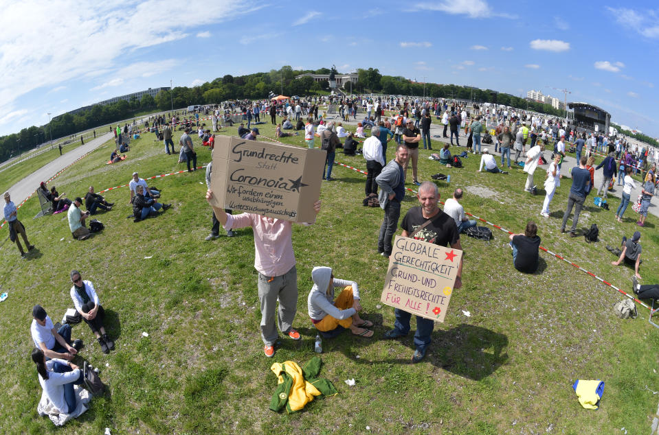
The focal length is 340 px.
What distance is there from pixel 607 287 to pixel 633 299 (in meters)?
0.55

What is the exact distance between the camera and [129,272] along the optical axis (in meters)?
9.22

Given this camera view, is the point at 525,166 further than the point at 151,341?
Yes

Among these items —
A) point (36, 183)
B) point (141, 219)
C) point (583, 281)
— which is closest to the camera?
point (583, 281)

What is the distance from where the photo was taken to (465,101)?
75.6 meters

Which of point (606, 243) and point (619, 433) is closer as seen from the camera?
point (619, 433)

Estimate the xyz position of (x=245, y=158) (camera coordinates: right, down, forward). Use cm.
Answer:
(-111, -78, 452)

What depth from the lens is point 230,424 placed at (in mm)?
4914

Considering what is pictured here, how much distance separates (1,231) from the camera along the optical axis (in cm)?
1781

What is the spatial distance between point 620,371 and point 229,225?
7179 millimetres

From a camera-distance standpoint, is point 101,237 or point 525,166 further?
point 525,166

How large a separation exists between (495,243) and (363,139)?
1499 cm

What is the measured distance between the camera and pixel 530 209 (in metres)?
13.1

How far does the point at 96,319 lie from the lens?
695cm

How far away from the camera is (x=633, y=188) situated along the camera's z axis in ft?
40.5

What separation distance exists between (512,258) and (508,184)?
7.59 metres

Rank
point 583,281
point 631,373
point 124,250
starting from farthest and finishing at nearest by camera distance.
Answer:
point 124,250, point 583,281, point 631,373

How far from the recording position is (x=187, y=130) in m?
24.4

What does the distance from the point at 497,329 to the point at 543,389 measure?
1.29 meters

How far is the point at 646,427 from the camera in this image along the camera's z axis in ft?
16.8

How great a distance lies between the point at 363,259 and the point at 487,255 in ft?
11.6

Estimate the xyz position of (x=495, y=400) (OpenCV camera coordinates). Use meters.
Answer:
(2.56, 2.82, 5.24)

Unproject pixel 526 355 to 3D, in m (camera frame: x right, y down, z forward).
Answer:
(3.52, 2.48, 6.09)
